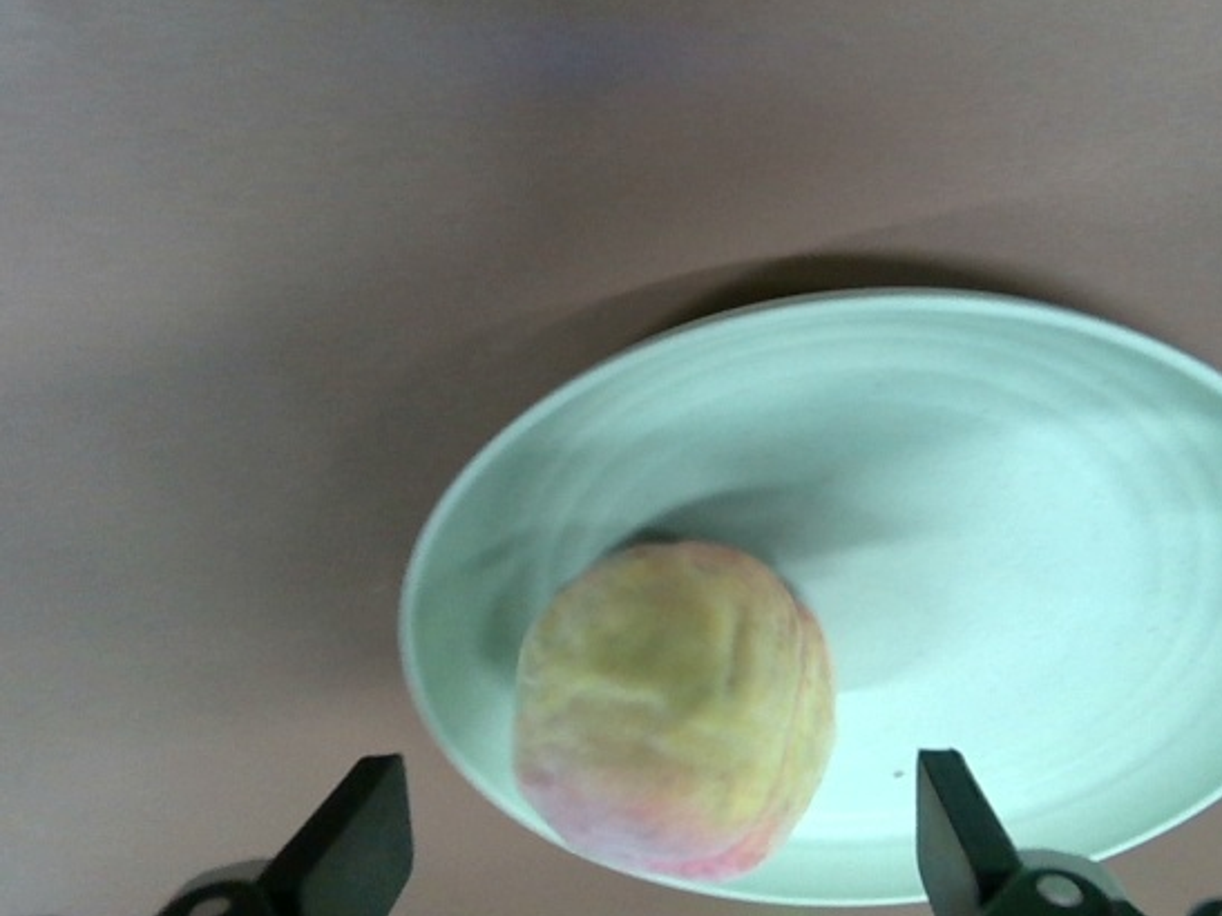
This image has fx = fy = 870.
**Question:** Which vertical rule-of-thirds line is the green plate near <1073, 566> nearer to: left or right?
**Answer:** right

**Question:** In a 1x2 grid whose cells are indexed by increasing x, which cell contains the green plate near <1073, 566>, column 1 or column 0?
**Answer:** column 1

